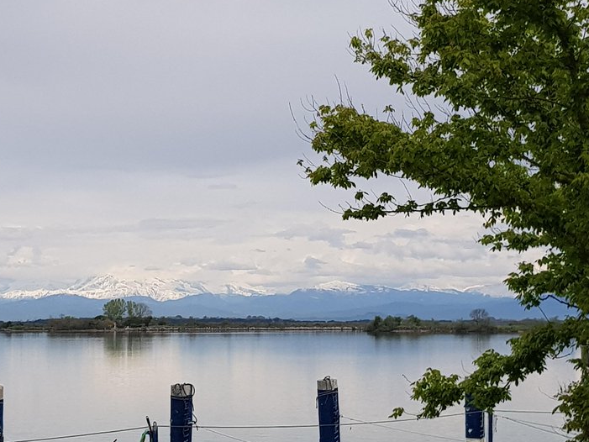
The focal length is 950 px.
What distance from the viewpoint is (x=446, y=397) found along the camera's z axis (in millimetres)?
17758

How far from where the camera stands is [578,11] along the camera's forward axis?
1569 cm

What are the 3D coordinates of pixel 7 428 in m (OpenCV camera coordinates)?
(-13.35, 9.64, 43.34)

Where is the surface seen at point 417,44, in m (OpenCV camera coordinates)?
(2.17, -3.15, 17.25)

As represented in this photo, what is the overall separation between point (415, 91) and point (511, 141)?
6.37 feet

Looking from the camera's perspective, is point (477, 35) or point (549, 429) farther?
point (549, 429)

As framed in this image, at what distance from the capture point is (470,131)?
16.1 meters

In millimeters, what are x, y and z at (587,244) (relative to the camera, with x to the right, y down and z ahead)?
(4613, 369, 15435)

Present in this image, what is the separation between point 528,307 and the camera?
1835cm

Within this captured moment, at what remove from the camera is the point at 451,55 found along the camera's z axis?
15.5 metres

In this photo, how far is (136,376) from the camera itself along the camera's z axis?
244ft

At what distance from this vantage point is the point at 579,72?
1577 centimetres

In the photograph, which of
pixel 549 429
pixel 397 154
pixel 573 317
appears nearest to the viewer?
pixel 397 154

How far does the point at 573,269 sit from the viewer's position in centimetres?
1732

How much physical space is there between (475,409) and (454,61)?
7730 millimetres

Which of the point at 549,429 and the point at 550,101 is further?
the point at 549,429

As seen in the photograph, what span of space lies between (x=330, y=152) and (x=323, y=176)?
20.3 inches

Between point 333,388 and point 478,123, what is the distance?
583 cm

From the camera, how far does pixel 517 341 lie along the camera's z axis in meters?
18.1

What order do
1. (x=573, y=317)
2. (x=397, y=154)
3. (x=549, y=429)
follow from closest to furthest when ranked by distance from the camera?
1. (x=397, y=154)
2. (x=573, y=317)
3. (x=549, y=429)

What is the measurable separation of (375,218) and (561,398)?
15.8 feet

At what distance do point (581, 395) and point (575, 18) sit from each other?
6585 mm

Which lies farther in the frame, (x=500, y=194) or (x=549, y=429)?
(x=549, y=429)
